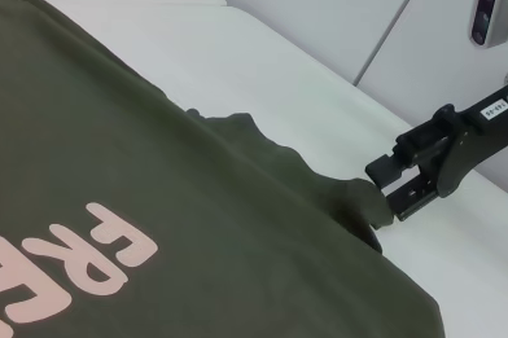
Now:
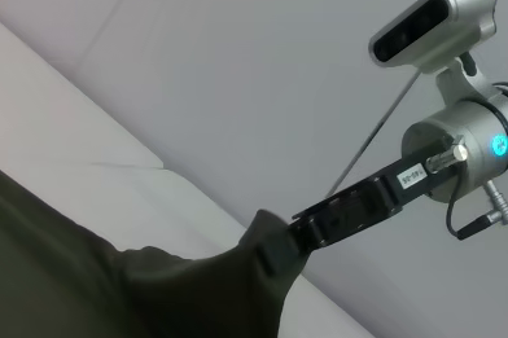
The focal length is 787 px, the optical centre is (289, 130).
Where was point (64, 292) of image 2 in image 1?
[146, 124]
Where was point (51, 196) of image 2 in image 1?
[121, 37]
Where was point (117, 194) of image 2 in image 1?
[184, 33]
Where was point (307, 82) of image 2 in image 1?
out of view
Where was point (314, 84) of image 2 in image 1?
out of view
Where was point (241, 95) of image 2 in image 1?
out of view
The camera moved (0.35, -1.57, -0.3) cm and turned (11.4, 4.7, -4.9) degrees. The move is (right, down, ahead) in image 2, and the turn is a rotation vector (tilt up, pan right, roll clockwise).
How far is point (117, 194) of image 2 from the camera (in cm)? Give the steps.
In image 1: (184, 33)
Lens distortion: small
Without the rotation = (184, 33) rotated by (-11.4, -4.7, 4.9) degrees = (120, 178)
Parallax in y = 178 − 194 = -16 px
Pixels from centre = 178 − 130 = 48 px
Depth = (focal length × move down − pixels from centre × move ahead) ÷ parallax = (787 × (-1.57) − 48 × (-0.3)) ÷ (-16) = (-1235.59 − (-14.4)) ÷ (-16) = -1221.19 ÷ (-16) = 76.3 cm
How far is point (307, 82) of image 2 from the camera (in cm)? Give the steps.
In image 1: out of view, so can't triangulate
Depth ≈ 92.7 cm
